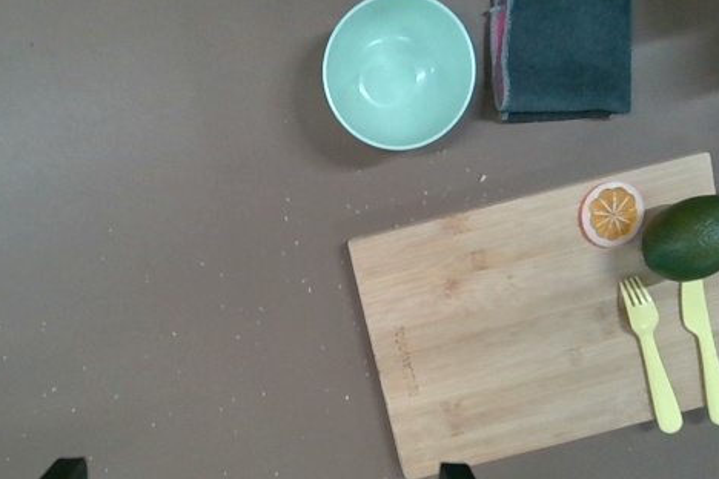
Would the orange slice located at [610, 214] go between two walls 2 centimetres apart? No
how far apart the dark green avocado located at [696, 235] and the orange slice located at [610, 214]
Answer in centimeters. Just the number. 7.0
